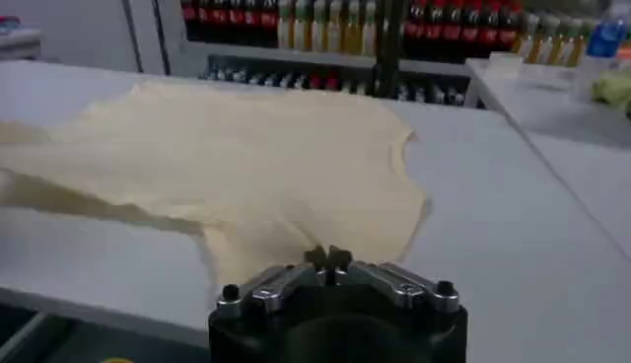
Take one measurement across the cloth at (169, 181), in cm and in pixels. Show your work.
Actual size ≈ 50.8 cm
Edge pixels: (11, 172), (424, 196)
Size in the image = √((424 − 11)² + (196 − 172)²) = 414 px
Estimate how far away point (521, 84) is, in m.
0.927
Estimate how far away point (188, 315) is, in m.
0.256
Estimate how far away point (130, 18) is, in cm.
204.0
